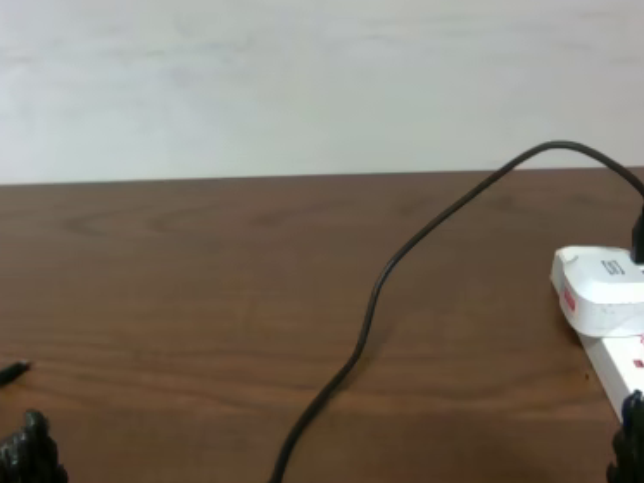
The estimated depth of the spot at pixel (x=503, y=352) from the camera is 13.9 inches.
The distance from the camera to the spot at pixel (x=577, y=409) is 12.1 inches.
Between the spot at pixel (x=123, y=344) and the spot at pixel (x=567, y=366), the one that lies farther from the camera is the spot at pixel (x=123, y=344).
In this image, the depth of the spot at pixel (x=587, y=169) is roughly 23.1 inches.
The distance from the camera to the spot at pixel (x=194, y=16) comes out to 22.0 inches.
